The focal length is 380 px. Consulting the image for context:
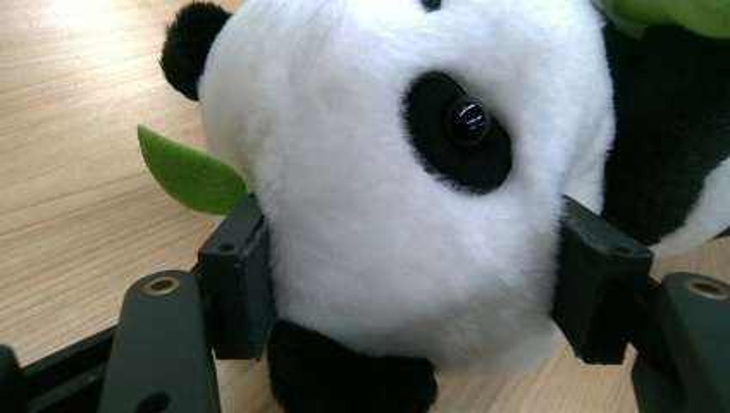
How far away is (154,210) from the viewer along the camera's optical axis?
0.455ft

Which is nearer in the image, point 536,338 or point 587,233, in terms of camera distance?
point 587,233

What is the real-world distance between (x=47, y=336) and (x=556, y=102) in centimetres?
15.2

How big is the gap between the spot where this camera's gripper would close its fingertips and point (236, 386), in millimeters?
68

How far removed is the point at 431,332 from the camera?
3.52 inches

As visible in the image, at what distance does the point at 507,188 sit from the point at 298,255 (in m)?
0.051

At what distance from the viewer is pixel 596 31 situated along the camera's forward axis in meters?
0.092

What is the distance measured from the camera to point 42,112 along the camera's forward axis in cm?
14.9

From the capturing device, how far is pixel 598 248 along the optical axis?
0.067 m

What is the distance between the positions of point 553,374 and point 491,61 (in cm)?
12.8

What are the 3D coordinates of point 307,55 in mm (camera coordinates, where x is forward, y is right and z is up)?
(85, -13, 34)

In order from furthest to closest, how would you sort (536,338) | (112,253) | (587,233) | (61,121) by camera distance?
(61,121) > (112,253) > (536,338) > (587,233)

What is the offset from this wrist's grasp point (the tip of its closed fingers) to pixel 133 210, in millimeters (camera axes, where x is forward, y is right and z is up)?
(23, -95, 6)

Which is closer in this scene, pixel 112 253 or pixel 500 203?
pixel 500 203

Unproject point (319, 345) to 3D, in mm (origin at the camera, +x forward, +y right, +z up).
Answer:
(83, -10, -31)

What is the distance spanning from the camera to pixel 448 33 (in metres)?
0.083

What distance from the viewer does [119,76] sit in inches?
6.72

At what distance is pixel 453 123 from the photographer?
0.278ft

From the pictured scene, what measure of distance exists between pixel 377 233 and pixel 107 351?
55 mm

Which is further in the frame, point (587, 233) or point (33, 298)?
point (33, 298)

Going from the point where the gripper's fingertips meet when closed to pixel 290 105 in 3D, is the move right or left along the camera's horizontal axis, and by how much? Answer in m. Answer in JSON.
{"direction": "left", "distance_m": 0.027}

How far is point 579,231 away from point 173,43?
12.1 cm

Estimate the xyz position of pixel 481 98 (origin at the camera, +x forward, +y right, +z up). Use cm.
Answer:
(8.6, 2.7, 2.5)

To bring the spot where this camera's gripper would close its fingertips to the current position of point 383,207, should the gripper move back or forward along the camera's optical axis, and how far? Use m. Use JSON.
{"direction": "back", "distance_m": 0.029}

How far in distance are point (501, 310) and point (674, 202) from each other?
58 millimetres

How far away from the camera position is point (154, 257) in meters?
0.129

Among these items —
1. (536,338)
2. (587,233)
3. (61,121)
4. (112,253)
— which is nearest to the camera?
(587,233)
